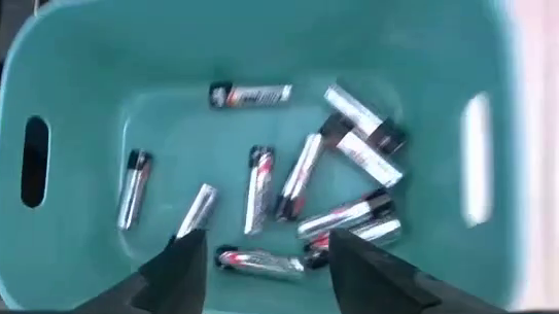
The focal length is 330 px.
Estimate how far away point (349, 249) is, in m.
0.085
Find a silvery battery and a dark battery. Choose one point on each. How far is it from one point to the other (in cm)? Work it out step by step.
Silvery battery: pixel (340, 138), depth ≈ 18.0 cm
Dark battery: pixel (263, 153), depth ≈ 19.1 cm
Difference in the image plane ≈ 4.2 cm
Depth difference = 19.1 - 18.0 = 1.1 cm
Straight-line distance = √(difference in the image plane² + depth difference²) = √(4.2² + 1.1²) = 4.3 cm
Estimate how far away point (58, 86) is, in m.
0.174
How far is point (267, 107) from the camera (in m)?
0.200
